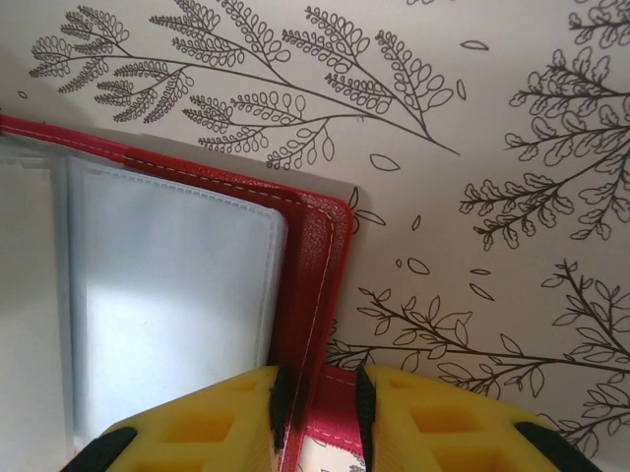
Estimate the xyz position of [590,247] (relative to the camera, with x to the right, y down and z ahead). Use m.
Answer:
(0.052, 0.002, 0.073)

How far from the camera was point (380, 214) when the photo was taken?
0.275 feet

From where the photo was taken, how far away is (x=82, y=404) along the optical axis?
4.53 inches

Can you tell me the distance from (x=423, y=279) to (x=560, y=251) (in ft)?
0.089

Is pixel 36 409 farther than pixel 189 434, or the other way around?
pixel 36 409

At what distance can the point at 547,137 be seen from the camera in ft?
0.234

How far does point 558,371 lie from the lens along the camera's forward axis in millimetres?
80

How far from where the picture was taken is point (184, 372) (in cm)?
10.0

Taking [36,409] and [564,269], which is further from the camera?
[36,409]

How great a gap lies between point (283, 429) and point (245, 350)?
0.066 feet

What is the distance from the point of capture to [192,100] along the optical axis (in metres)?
0.091

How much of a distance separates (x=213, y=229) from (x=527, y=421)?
71 mm

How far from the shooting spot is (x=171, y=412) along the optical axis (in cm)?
6.7

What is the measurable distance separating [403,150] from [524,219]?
0.091ft

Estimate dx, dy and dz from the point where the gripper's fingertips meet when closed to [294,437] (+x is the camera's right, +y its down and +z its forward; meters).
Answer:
(-0.007, 0.018, 0.008)

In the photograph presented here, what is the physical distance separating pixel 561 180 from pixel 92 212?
0.349 feet

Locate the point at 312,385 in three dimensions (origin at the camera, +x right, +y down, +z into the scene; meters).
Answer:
(-0.001, 0.038, 0.096)

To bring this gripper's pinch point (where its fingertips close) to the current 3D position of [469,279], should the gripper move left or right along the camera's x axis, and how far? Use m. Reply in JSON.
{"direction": "right", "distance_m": 0.031}

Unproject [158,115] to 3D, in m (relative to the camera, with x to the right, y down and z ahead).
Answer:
(-0.039, -0.030, 0.094)

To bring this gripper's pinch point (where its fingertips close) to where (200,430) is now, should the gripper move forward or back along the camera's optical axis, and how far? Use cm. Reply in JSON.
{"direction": "back", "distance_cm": 2.3}

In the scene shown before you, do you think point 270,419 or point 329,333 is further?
point 329,333

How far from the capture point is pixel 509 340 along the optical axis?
0.268 feet

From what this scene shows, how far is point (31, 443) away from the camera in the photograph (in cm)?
11.0

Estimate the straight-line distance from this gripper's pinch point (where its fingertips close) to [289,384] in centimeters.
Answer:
1.0
